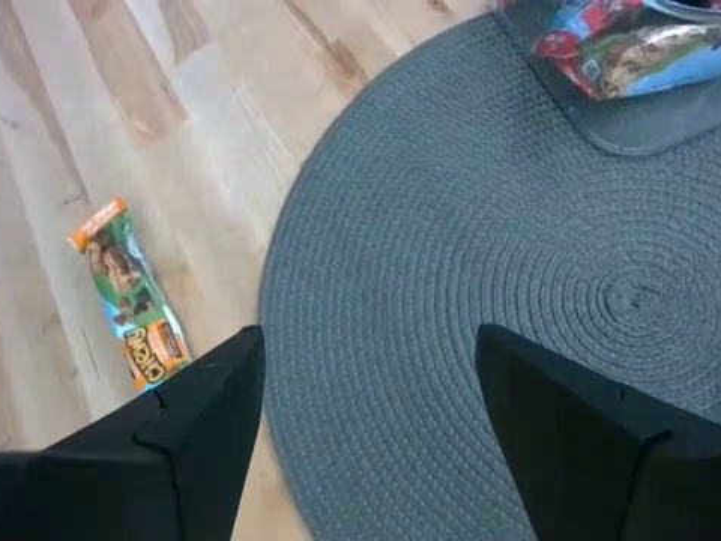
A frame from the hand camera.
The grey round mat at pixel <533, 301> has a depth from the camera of 24.1 cm.
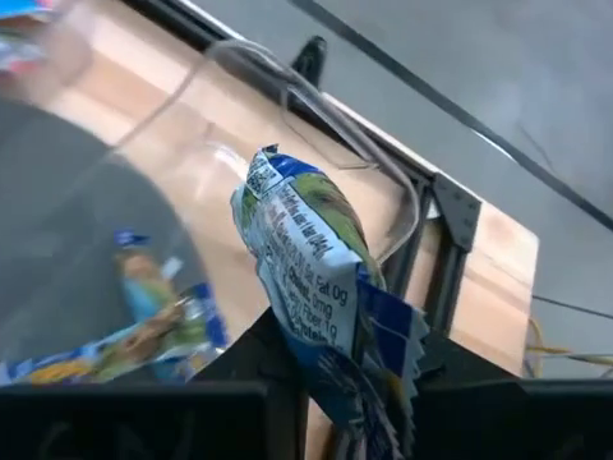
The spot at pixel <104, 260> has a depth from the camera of 28.8 cm.
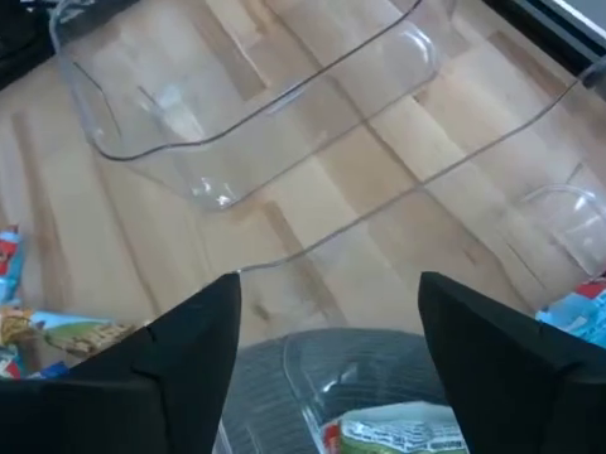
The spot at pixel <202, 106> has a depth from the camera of 36.5 cm.
